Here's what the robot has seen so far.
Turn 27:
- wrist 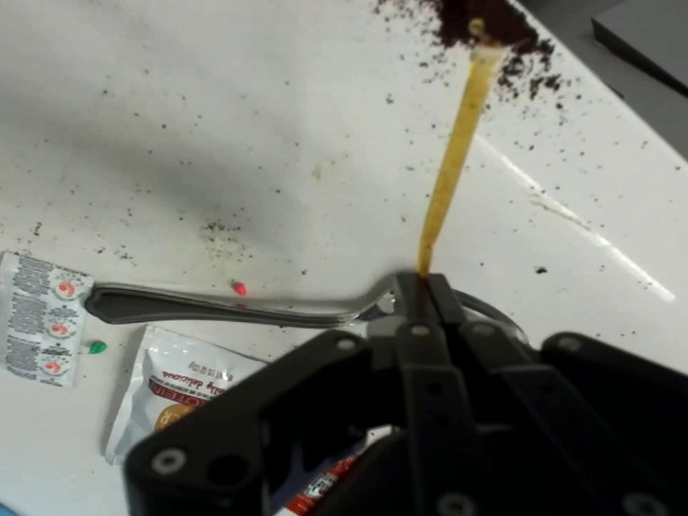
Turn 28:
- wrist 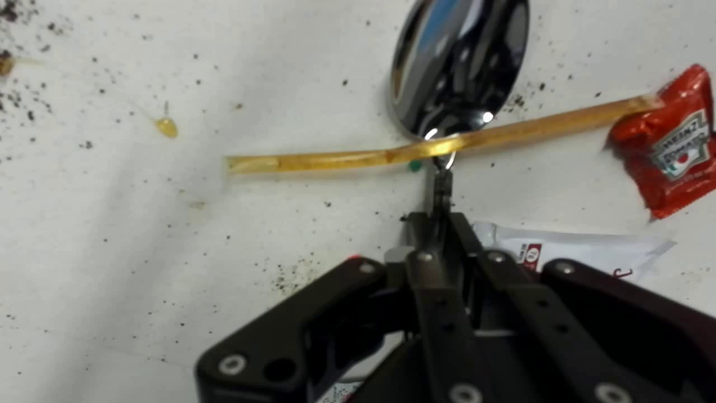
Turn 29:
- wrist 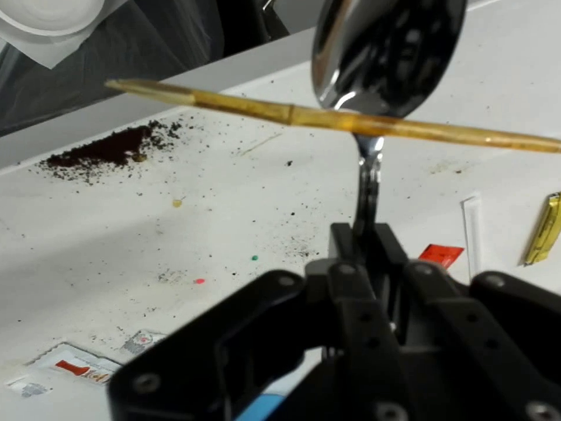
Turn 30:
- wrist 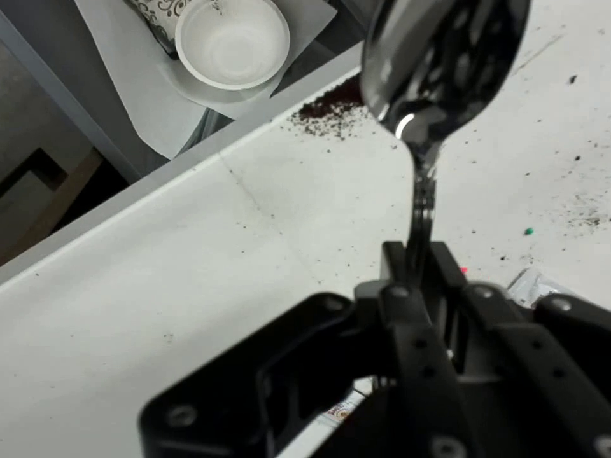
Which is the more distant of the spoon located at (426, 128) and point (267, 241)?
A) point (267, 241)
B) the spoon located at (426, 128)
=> A) point (267, 241)
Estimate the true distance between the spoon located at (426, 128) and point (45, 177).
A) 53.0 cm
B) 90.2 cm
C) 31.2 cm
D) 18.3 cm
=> A) 53.0 cm
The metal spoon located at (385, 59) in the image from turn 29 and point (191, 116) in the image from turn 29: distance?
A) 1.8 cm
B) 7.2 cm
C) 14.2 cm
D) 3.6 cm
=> C) 14.2 cm
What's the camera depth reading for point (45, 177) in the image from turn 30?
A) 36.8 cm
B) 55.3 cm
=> B) 55.3 cm
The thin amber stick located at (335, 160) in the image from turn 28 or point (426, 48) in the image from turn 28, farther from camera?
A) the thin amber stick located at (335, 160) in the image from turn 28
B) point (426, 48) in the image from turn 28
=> A) the thin amber stick located at (335, 160) in the image from turn 28
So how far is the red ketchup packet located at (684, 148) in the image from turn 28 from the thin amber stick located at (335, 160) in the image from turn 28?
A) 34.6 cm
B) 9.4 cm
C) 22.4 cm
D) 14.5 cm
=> D) 14.5 cm
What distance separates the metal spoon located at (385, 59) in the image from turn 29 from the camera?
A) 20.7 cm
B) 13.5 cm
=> B) 13.5 cm
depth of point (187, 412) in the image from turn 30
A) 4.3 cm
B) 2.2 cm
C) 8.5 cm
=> C) 8.5 cm
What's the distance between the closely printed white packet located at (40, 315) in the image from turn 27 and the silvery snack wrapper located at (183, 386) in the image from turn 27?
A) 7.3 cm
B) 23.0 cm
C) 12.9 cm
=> A) 7.3 cm
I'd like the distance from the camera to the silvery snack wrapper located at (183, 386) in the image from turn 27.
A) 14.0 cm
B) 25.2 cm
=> B) 25.2 cm
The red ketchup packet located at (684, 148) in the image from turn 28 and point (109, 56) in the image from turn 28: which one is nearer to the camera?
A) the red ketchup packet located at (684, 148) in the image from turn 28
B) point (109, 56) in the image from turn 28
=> B) point (109, 56) in the image from turn 28
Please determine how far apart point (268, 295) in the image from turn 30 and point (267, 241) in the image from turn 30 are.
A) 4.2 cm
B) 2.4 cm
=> A) 4.2 cm
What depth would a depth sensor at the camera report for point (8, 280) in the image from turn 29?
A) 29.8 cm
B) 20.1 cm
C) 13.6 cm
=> A) 29.8 cm
